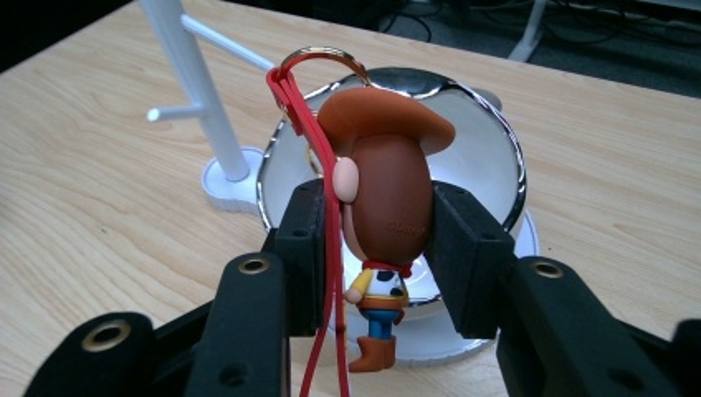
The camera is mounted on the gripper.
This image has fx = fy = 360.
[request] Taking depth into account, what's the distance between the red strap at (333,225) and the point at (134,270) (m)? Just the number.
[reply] 0.228
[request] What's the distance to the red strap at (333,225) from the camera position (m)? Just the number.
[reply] 0.092
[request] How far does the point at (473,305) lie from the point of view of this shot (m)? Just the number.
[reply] 0.075
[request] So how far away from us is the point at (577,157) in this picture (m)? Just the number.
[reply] 0.287
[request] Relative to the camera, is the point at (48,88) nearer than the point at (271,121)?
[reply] nope
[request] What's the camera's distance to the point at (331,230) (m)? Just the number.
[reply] 0.092
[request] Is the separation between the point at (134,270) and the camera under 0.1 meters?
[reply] nope
